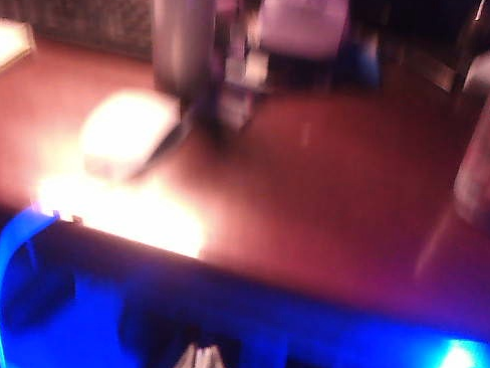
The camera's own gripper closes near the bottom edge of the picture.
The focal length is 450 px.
Follow the gripper's pointing line: does it get within 40 mm of the bottle at pixel (182, 10)? Reply YES or NO.
Answer: NO
What's the approach-axis offset to the bottle at pixel (182, 10) from the fingertips? I need it in millimeters. A rough figure will do. Tell me briefly.
Answer: Roughly 397 mm ahead of the tips.
Left of the end effector or right of it, where's the mouse at pixel (126, 131)? Tell me briefly.
Answer: From what I can see, left.
Teleop check — nudging the hand 200 mm forward, would it still be short of the mouse at pixel (126, 131)? Reply YES or NO.
Answer: YES
